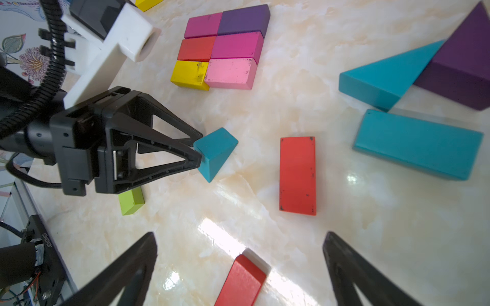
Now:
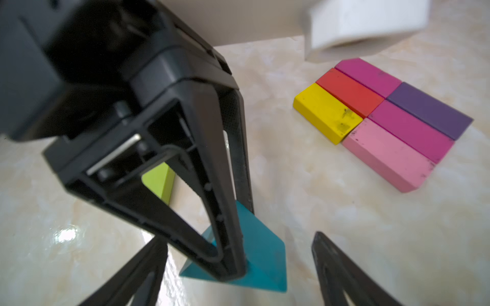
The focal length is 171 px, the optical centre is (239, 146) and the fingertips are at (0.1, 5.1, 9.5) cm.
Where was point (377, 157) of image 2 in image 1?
[222, 81]
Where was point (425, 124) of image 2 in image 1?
[241, 33]
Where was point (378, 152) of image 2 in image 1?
[222, 78]
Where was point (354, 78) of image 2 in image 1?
[195, 36]
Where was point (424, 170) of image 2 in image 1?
[246, 67]
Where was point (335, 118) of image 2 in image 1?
[194, 75]
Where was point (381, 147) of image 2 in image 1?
[222, 73]
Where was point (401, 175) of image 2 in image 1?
[237, 82]
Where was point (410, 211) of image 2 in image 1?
[257, 97]
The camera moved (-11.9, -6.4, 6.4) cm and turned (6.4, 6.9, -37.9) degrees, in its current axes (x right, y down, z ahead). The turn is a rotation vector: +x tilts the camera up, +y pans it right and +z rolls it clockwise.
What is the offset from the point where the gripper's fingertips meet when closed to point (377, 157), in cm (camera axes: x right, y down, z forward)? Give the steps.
In image 1: (222, 81)
Lens distortion: small
Corrected for the turn = (222, 81) rotated by (-6.4, -6.9, 37.9) degrees = (240, 97)
Disparity in x = 240 - 377 = -137 px
Pixels from centre = 240 - 239 = 1 px
Depth = (focal length * move right - pixels from centre * move ahead) / disparity = (171 * (-11.9) - 1 * 6.4) / (-137) = (-2034.9 - 6.4) / (-137) = -2041.3 / (-137) = 14.9 cm
Right of the camera = (x - centre x) * depth / focal length = (377 - 239) * 14.9 / 171 = 12.0 cm
Down from the camera = (y - centre y) * depth / focal length = (157 - 146) * 14.9 / 171 = 1.0 cm
From the fingertips = (right, down, depth) - fingertips = (12.0, 1.0, 14.9) - (0.1, 5.1, 9.5) = (11.9, -4.1, 5.4) cm
Between the fingers? no
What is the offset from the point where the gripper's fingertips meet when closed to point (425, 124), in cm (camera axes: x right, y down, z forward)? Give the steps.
In image 1: (241, 33)
Lens distortion: small
Corrected for the turn = (241, 33) rotated by (-6.4, -6.9, 37.9) degrees = (280, 76)
Disparity in x = 280 - 425 = -145 px
Pixels from centre = 280 - 239 = 41 px
Depth = (focal length * move right - pixels from centre * move ahead) / disparity = (171 * (-11.9) - 41 * 6.4) / (-145) = (-2034.9 - 262.4) / (-145) = -2297.3 / (-145) = 15.8 cm
Right of the camera ≈ 17.3 cm
Down from the camera ≈ -1.9 cm
From the fingertips = (right, down, depth) - fingertips = (17.3, -1.9, 15.8) - (0.1, 5.1, 9.5) = (17.2, -7.0, 6.3) cm
Between the fingers? no
